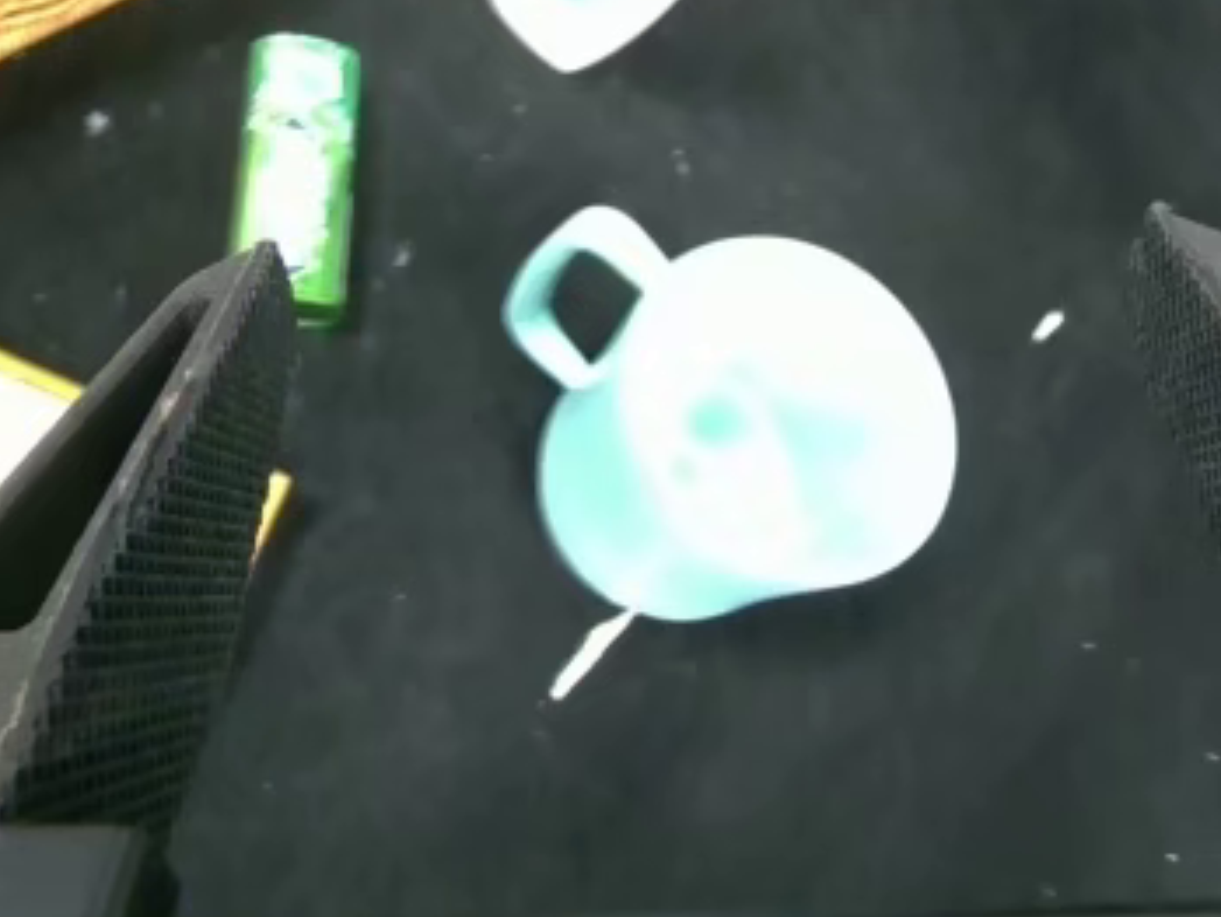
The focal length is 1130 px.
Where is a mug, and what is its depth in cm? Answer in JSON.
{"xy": [753, 432], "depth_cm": 24.0}
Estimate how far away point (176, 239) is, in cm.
30.7
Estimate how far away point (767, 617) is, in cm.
32.0
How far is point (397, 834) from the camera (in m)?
0.265
